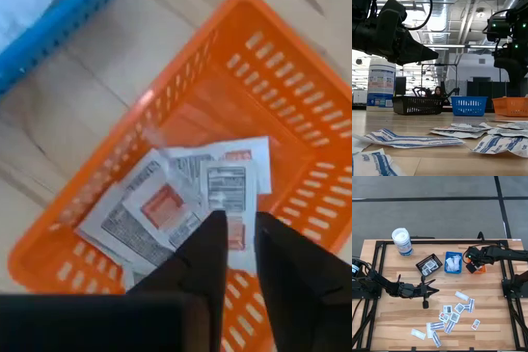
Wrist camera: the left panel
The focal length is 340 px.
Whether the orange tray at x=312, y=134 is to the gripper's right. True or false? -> True
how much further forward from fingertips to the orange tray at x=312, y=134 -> About 3.9 inches
